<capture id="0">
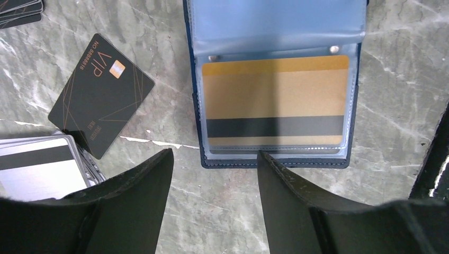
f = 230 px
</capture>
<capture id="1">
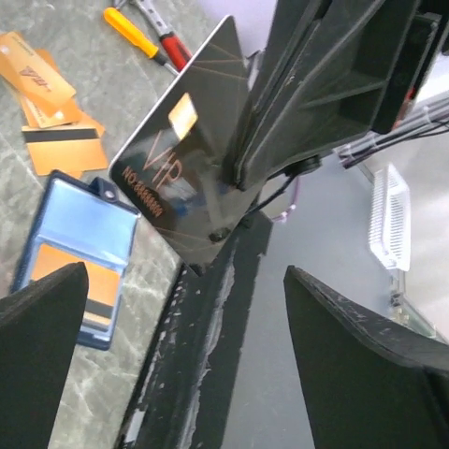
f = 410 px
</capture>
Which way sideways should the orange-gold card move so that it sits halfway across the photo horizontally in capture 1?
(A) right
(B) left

A

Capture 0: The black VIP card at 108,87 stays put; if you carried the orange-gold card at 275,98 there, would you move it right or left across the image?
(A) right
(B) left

B

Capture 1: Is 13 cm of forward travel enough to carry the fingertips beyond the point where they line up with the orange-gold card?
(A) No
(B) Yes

A

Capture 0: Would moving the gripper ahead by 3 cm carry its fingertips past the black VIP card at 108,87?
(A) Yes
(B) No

B

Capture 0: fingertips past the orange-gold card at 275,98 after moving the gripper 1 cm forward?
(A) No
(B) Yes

A

